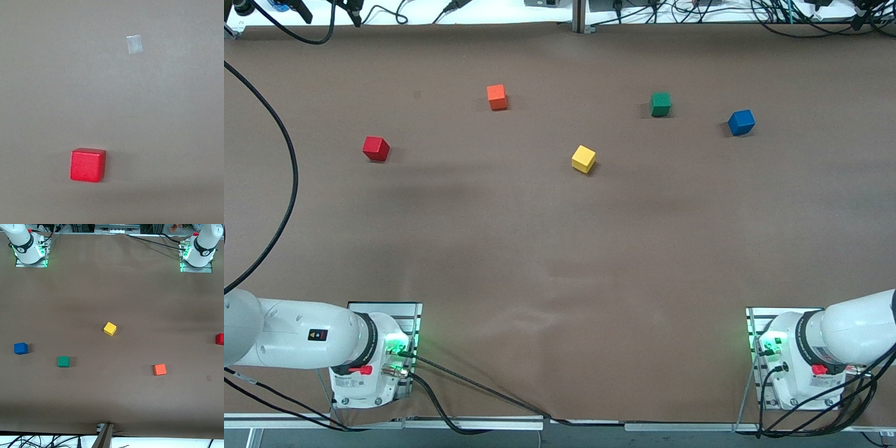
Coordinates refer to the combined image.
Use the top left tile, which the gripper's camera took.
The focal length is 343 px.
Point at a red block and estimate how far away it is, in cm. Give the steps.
Pixel: (87, 165)
Edge pixels: (69, 165), (105, 165)
Size in pixels = 105 - 69 = 36 px
Real size ≈ 5.8 cm
Distance from the camera = focal length × real size / size in pixels = 343 × 5.8 / 36 = 55.3 cm
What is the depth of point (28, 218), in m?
0.624
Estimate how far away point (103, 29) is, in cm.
58.9
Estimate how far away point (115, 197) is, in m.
0.613
